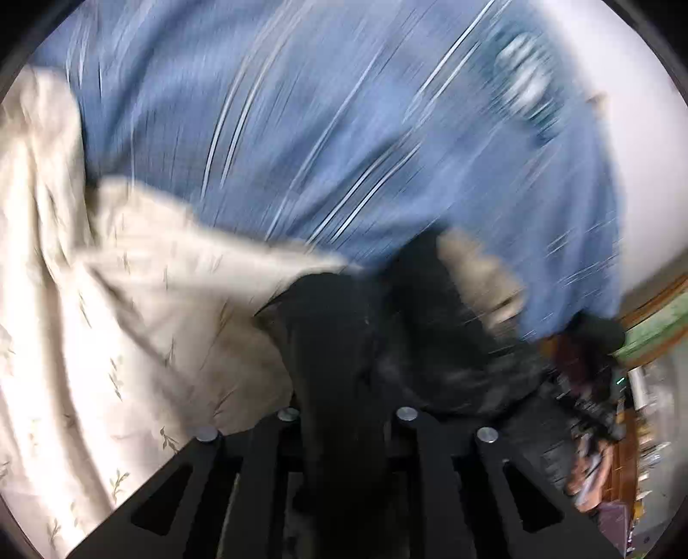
> For this image, determine the depth of the surface at (301, 114). A rough figure will do. Reply in plain English.
160 mm.
> Of the surface at (277, 377) and the surface at (361, 192), is the latter farther from the camera?
yes
> Which of these two is further from the camera: the surface at (266, 350), the surface at (236, 420)? Reply in plain English.
My answer is the surface at (266, 350).
> quick q: the surface at (181, 333) farther from cam than the surface at (303, 231)?
no
> What's the length of the vector from the surface at (303, 231) to the surface at (181, 333)? A rough figure will do. Reply in plain English.
Looks like 137 mm.
> If you measured straight from the surface at (361, 192) to the surface at (236, 420) with a ruler, what would you get? A rough figure will do. Reply in plain English.
~207 mm
